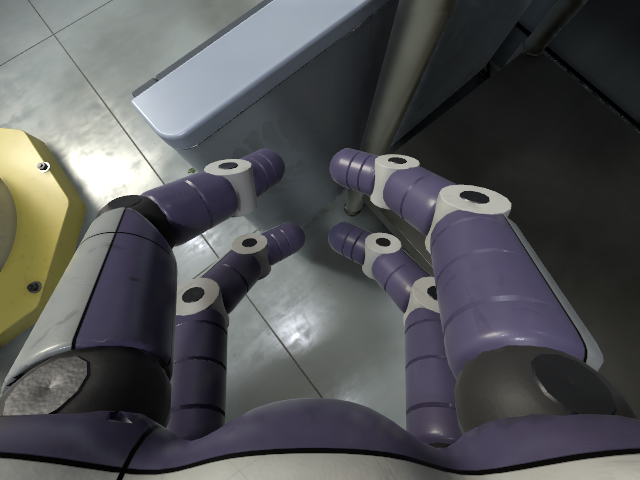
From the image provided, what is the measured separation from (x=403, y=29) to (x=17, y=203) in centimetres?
84.4

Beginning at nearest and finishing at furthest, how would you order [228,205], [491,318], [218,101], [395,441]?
[395,441], [491,318], [228,205], [218,101]

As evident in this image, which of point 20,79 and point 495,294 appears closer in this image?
point 495,294

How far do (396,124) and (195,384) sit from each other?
0.955 feet

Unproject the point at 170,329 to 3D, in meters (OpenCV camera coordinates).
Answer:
(-0.042, 0.025, 0.073)

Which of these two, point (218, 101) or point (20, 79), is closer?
point (218, 101)

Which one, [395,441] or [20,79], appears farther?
[20,79]

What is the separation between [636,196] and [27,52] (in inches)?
57.55

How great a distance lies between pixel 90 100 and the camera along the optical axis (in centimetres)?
69.2

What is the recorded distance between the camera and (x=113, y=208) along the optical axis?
0.10 metres

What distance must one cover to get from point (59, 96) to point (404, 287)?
100.5 centimetres

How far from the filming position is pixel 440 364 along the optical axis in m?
0.11

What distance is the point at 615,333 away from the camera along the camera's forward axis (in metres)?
0.42

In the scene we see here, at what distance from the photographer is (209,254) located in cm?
60.9

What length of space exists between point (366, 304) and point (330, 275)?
0.337ft

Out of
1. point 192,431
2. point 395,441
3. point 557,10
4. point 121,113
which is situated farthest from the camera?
point 121,113

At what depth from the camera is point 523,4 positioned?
0.50 m

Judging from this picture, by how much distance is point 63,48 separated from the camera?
2.383 feet

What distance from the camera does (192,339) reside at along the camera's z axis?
0.12 m

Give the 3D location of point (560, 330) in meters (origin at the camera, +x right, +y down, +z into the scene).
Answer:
(0.053, 0.020, 0.057)

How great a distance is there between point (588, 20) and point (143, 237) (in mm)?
832

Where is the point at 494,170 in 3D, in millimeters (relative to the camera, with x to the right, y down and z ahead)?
(316, -126, 474)

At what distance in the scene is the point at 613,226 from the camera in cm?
45.2
